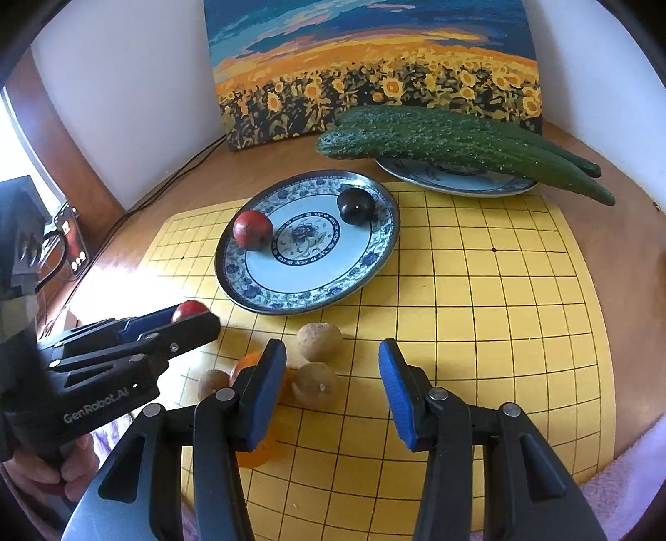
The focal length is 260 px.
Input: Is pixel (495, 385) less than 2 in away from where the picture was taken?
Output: no
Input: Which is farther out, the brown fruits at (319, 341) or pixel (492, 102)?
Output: pixel (492, 102)
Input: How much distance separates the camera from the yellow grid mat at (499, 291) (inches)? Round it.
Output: roughly 5 in
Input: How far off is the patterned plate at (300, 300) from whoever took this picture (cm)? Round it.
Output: roughly 16 cm
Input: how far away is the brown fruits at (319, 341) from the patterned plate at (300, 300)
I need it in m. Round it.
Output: roughly 0.04 m
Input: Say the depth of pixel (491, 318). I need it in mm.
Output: roughly 132 mm
